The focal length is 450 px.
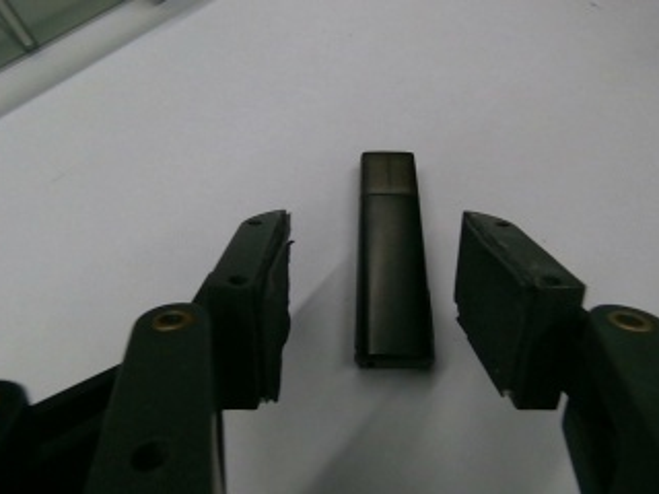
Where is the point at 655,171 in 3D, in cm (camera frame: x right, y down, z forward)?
(10.1, -2.3, 13.4)

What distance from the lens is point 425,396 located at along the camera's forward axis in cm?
10.6

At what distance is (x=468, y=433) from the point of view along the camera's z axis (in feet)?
0.333

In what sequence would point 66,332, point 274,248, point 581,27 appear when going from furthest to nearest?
1. point 581,27
2. point 66,332
3. point 274,248

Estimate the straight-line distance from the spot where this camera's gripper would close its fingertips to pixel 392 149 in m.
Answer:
0.047

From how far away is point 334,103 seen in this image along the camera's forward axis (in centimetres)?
14.9

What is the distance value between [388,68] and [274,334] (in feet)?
0.370

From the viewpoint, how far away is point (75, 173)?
5.47 inches

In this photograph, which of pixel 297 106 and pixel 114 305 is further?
pixel 297 106

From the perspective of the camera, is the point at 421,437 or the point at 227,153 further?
the point at 227,153

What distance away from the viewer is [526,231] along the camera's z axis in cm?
12.5

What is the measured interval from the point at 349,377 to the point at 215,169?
74 mm

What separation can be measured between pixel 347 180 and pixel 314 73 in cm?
4.7

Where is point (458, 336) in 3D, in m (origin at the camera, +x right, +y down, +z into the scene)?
(0.033, 0.023, 0.112)

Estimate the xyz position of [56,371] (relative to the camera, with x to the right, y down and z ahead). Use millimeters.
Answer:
(-67, 31, 111)

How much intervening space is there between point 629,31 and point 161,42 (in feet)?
0.572

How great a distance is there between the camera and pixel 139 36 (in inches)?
6.61

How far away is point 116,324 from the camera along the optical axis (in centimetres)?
11.6

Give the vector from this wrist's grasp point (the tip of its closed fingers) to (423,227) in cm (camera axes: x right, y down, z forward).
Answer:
(1.3, -1.3, 1.4)

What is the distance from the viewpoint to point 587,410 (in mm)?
64

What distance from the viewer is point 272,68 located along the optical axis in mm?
158

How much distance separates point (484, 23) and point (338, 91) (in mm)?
66

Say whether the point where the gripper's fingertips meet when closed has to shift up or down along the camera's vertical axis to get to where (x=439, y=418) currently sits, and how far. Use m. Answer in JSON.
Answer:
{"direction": "down", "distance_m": 0.033}

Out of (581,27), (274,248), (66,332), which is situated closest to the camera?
(274,248)

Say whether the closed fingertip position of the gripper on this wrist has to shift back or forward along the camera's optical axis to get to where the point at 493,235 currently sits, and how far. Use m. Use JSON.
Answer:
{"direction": "back", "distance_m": 0.028}

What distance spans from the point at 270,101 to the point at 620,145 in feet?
0.375

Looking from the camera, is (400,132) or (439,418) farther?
(400,132)
